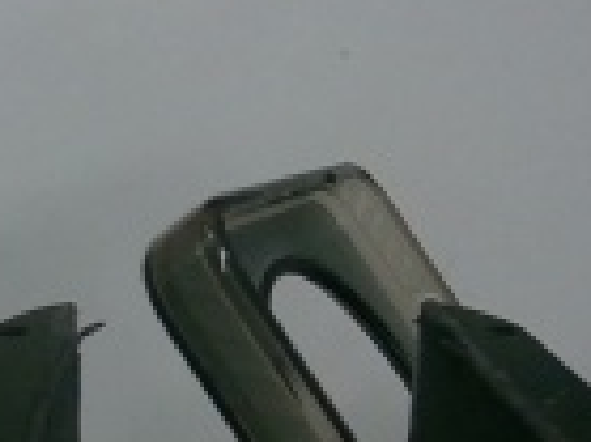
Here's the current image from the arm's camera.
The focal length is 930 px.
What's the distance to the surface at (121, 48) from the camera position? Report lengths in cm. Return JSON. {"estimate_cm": 29.5}
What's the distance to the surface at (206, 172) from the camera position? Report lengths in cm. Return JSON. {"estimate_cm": 27.9}
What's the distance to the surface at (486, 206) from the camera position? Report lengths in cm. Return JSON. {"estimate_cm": 30.4}
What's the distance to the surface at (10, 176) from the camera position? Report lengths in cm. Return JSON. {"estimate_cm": 25.7}
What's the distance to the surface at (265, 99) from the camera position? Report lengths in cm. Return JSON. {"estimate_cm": 30.1}
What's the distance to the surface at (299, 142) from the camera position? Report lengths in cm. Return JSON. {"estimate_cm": 29.6}
